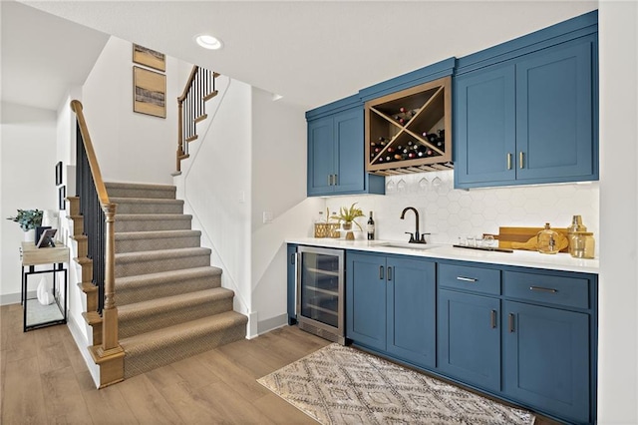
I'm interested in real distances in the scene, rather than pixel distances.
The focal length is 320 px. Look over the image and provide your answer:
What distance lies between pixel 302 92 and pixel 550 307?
8.91ft

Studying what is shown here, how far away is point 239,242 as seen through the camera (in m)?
3.38

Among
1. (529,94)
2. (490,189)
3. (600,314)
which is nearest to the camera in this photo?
(600,314)

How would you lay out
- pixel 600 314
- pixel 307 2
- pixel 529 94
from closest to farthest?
pixel 600 314 < pixel 307 2 < pixel 529 94

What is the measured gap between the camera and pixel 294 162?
3680 millimetres

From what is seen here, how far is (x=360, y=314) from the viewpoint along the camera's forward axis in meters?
2.90

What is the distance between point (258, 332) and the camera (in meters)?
3.27

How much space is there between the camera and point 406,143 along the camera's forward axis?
10.2 ft

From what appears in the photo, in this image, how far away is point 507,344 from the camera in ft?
6.76

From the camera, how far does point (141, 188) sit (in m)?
4.35

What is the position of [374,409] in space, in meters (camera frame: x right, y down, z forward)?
(0.36, 1.27, 2.04)

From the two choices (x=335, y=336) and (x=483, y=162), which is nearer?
(x=483, y=162)

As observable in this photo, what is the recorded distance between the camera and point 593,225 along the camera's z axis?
7.19 ft

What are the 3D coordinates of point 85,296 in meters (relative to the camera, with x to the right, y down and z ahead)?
(-1.90, 0.69, 2.58)

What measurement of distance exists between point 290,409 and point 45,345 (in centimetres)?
251

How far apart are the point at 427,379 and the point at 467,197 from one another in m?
1.55

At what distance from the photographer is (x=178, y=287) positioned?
3.28 metres

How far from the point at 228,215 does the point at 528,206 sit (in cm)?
287

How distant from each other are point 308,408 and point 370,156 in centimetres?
222

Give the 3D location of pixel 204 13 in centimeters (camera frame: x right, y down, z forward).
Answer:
(-69, -121, 192)

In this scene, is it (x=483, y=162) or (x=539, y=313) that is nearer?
(x=539, y=313)

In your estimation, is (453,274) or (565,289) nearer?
(565,289)

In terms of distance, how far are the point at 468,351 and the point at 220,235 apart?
2.73 metres
